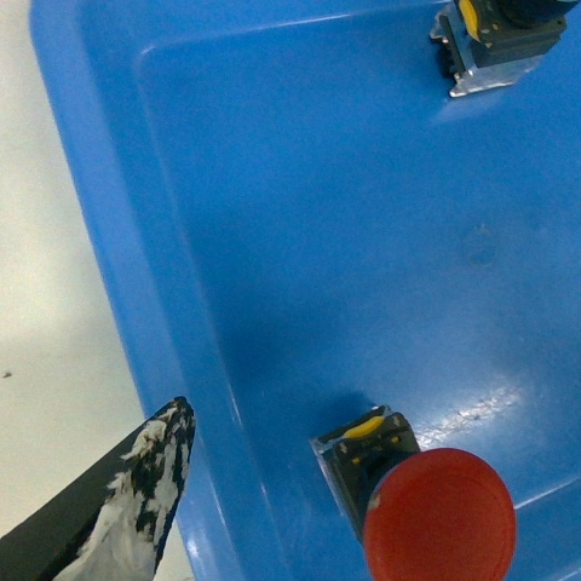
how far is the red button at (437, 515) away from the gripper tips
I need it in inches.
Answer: 1.2
